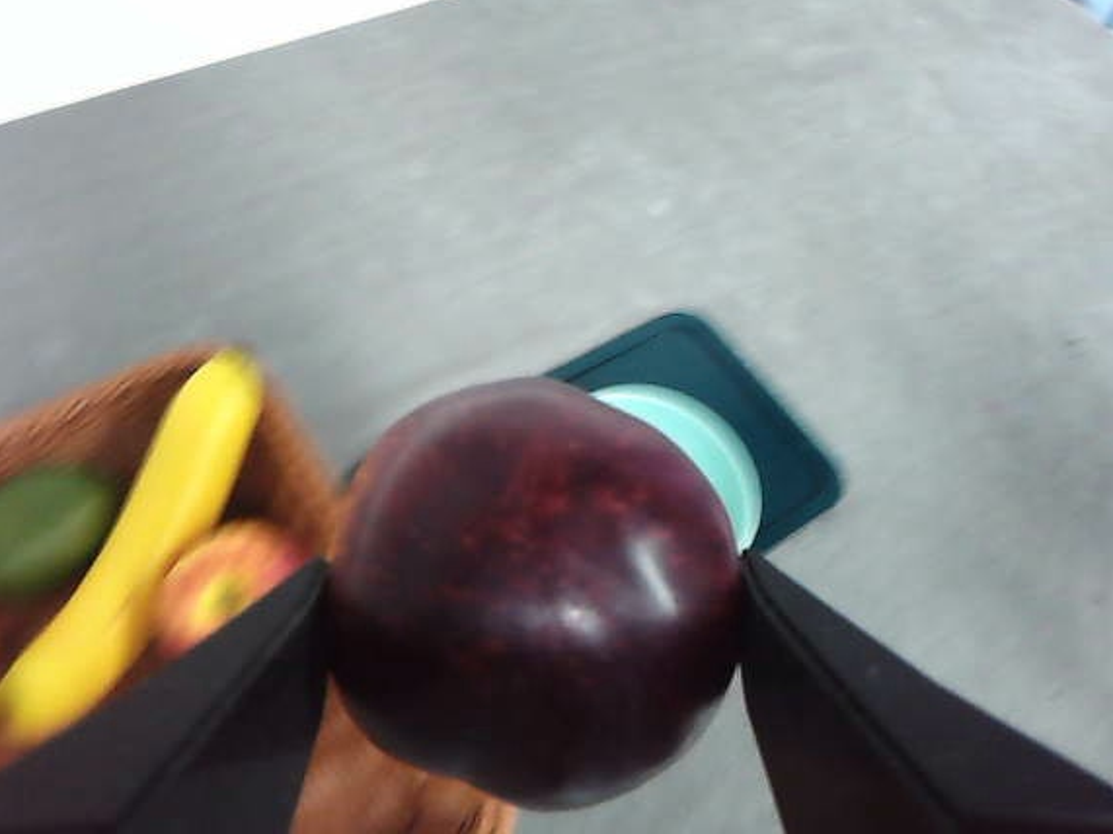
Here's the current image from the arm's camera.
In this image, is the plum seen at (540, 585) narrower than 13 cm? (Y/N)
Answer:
Y
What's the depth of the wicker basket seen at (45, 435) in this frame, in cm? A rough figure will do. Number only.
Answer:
43
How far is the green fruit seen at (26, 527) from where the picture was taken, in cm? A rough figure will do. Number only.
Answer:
41
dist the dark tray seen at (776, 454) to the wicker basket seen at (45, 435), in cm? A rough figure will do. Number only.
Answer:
40
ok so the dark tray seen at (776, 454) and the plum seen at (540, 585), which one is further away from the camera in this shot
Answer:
dark tray
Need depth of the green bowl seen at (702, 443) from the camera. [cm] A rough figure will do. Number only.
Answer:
49
